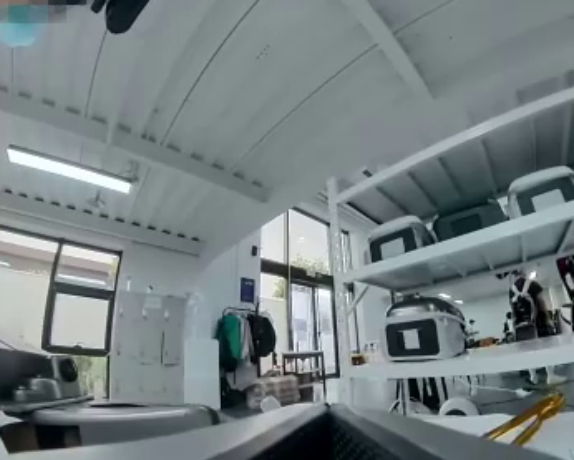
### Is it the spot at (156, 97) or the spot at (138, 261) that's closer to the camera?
the spot at (156, 97)

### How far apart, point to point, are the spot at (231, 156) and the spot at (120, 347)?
2.40 m

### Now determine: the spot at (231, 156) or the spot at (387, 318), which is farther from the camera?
the spot at (231, 156)

